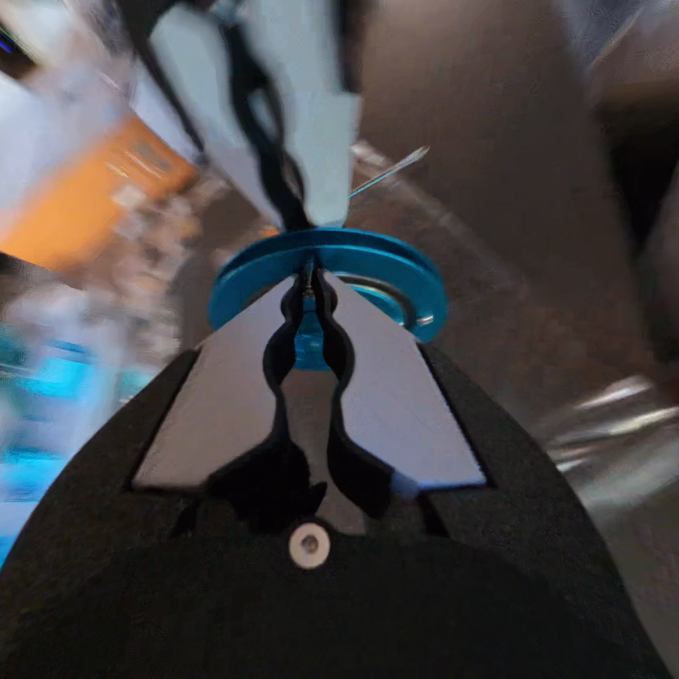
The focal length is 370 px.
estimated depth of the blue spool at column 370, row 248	13.9 centimeters
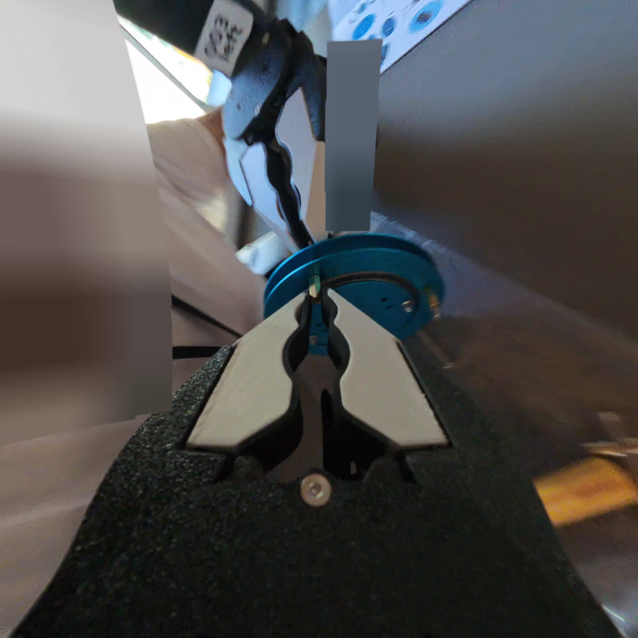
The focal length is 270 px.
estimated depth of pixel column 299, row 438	7.9 centimeters
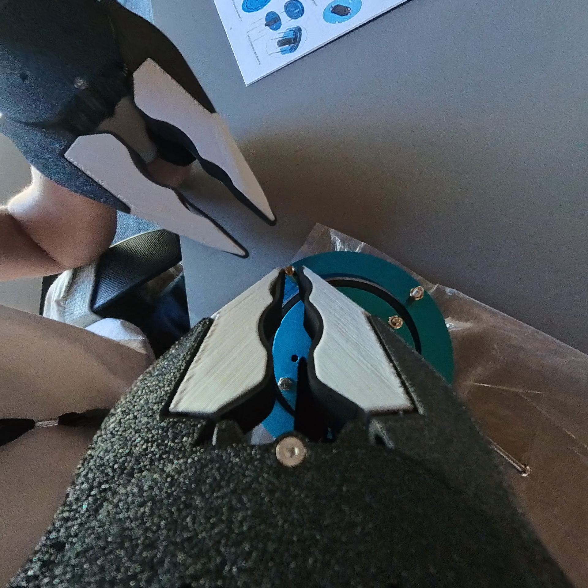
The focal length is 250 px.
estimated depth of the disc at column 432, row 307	13.3 centimeters
